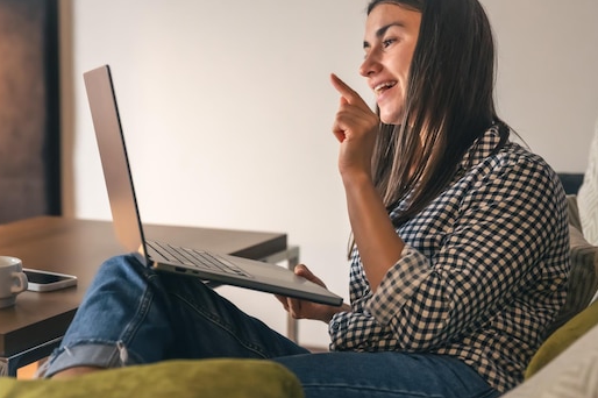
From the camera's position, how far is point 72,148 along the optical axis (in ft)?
11.1

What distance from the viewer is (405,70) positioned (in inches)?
65.7

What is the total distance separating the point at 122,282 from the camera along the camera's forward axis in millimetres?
1209

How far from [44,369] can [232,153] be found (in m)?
2.07

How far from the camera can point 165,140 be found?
3.22 m

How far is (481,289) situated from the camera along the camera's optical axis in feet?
4.22

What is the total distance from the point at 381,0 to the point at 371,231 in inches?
21.2

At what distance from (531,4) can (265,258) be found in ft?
3.79

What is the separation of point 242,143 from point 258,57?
11.4 inches

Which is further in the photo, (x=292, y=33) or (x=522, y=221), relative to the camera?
(x=292, y=33)

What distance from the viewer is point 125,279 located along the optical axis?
1218mm

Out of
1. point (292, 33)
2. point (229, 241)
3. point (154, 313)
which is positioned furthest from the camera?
point (292, 33)

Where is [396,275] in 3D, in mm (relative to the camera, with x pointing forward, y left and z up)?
(1298, -135, -106)

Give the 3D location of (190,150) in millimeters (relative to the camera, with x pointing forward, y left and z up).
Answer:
(3195, 371, 165)

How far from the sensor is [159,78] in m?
3.21

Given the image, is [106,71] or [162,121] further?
[162,121]

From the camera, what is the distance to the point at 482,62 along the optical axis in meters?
1.62

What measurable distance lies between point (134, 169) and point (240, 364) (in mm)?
2536

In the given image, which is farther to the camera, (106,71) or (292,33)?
(292,33)

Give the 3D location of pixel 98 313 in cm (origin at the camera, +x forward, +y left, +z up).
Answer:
(112, 24, -14)

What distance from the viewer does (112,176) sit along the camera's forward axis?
1.46 m

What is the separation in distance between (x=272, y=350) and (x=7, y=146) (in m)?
2.20

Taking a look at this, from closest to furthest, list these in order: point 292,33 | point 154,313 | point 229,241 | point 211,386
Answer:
point 211,386, point 154,313, point 229,241, point 292,33
